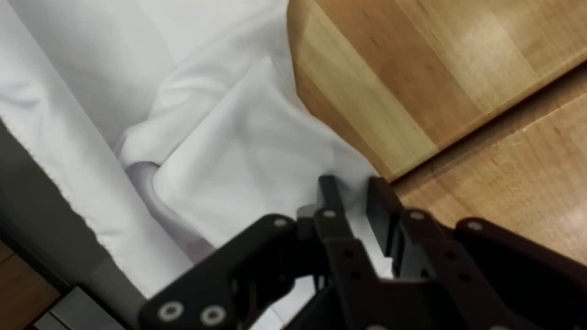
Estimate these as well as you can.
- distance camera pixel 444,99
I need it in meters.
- 0.165 m.
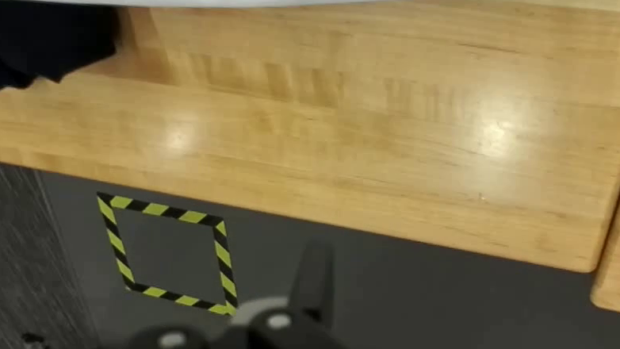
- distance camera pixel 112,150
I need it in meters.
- 0.484 m.
